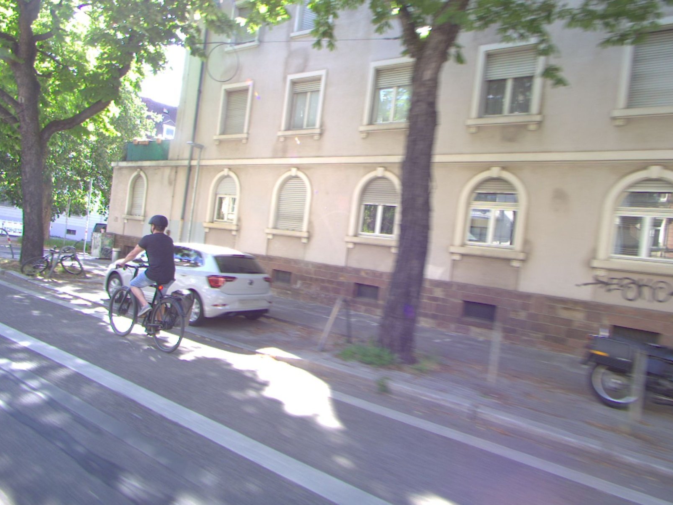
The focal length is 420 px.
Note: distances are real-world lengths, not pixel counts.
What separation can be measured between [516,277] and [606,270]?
1757 mm

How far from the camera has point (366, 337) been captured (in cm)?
811

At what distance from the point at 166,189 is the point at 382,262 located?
994 cm

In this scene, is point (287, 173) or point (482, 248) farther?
point (287, 173)

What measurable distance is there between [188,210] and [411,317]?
39.7ft

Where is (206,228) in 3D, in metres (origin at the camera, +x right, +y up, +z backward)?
(-4.61, 0.81, -15.04)

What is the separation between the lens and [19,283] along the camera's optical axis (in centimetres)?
1076

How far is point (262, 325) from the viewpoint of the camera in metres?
8.68

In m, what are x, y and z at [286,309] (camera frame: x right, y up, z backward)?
(-1.30, -1.41, -10.83)

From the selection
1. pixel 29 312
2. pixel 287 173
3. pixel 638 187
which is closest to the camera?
pixel 29 312

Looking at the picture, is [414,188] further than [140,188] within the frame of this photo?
No

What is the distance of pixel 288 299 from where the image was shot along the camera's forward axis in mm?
12579

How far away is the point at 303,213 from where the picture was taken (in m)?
12.8

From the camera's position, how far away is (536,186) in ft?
29.8

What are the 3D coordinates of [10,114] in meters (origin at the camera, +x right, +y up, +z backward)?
(-9.88, 4.02, -13.22)

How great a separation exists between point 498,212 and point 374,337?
176 inches

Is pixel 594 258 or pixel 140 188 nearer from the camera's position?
pixel 594 258

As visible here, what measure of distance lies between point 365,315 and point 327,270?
173 centimetres

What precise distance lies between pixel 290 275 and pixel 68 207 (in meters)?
20.8

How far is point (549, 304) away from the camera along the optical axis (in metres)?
8.67

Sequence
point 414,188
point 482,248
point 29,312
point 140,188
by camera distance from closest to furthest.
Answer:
point 414,188
point 29,312
point 482,248
point 140,188

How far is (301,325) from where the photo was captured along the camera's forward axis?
875cm

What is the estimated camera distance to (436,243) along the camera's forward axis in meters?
10.3
